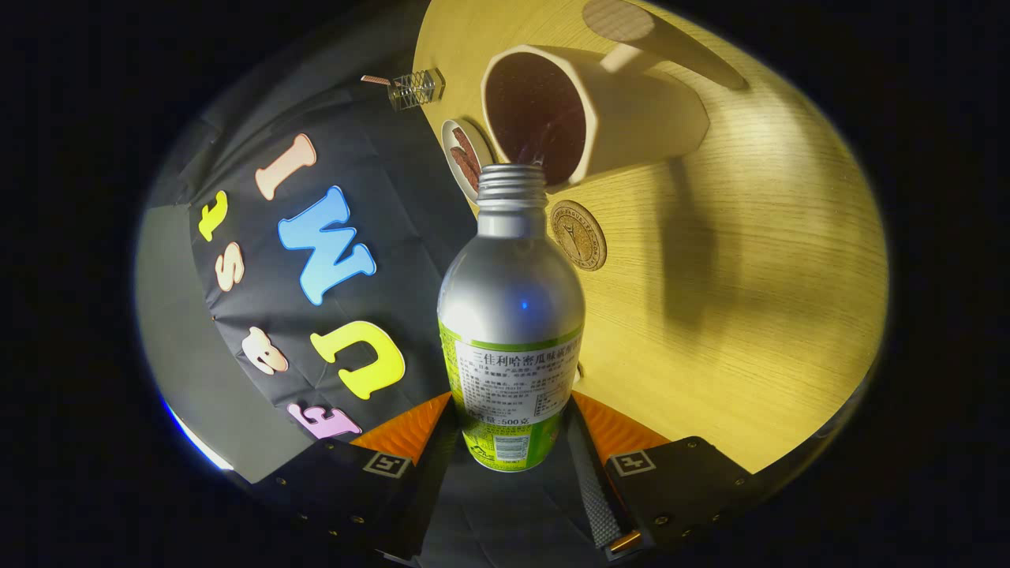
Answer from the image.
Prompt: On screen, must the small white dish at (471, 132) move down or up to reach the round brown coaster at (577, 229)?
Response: Down.

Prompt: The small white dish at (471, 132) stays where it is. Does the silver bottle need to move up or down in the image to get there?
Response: Up.

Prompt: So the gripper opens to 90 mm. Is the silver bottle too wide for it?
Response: No.

